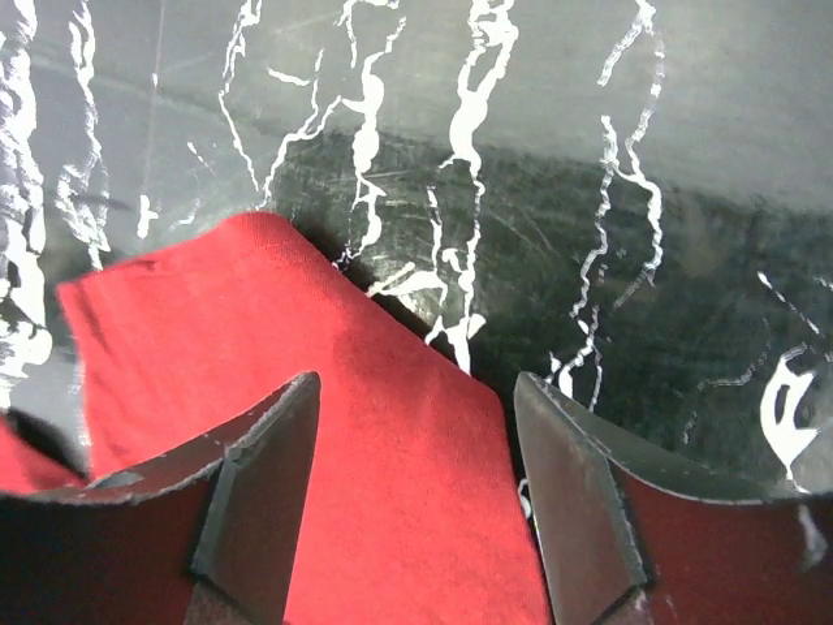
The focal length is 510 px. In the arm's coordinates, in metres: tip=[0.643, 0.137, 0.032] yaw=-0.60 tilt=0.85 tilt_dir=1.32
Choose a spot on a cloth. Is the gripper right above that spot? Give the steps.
Cloth: at (198, 326)
Spot straight below the gripper: (432, 375)
Gap right in the picture ≈ -0.096 m
Gap up in the picture ≈ 0.012 m
Picture right, in the arm's axes = (cos(yaw), sin(yaw)) = (cos(-0.60), sin(-0.60)) = (0.825, -0.565)
Picture up, in the arm's axes = (-sin(yaw), cos(yaw)) = (0.565, 0.825)
Move = gap right × picture right + gap up × picture up = -0.096 × (0.825, -0.565) + 0.012 × (0.565, 0.825) = (-0.072, 0.064) m
New position = tip + move = (0.643, 0.137) + (-0.072, 0.064) = (0.571, 0.201) m
Distance to move = √((-0.072)² + 0.064²) = 0.096 m
Lined up (within 0.02 m)? 0.096 ≥ 0.02, so no
